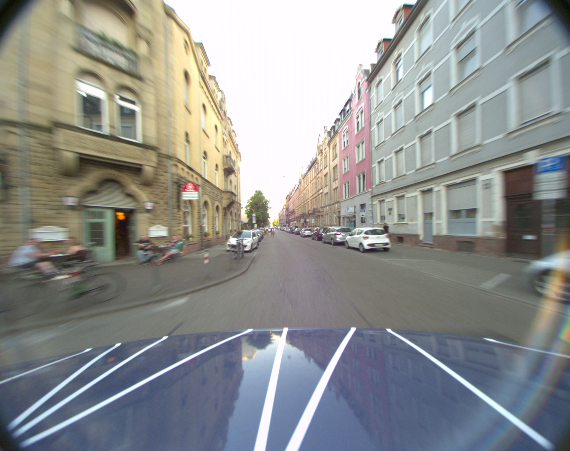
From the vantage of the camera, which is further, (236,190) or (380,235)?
(236,190)

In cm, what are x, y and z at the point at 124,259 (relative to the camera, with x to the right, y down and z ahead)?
(-847, 167, 1051)

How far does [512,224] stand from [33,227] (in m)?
18.6

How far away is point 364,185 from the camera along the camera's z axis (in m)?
21.9

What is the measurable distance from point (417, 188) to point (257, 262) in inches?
461

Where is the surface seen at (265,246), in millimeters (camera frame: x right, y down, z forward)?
(-2042, 1801, 19568)

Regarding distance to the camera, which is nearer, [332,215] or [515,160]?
[515,160]

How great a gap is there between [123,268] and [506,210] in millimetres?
16882

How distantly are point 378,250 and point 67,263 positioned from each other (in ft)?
49.7

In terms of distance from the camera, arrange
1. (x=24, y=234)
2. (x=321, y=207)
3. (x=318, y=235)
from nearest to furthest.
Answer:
(x=24, y=234)
(x=318, y=235)
(x=321, y=207)

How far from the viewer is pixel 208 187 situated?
632 inches

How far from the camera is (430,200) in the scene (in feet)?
42.1

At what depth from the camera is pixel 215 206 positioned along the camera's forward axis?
1791 cm

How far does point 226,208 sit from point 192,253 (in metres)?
8.95

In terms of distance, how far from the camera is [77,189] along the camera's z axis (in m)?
7.87

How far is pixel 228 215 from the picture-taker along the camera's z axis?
2325 centimetres

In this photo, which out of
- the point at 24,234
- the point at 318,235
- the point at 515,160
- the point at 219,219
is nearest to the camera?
the point at 24,234

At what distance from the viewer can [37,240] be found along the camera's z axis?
7.10 metres

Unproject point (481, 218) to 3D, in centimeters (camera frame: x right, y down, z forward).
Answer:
(922, -43, 946)

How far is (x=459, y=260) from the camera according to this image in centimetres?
910

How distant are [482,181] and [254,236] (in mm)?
13460

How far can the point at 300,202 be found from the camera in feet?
219

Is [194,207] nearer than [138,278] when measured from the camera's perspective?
No
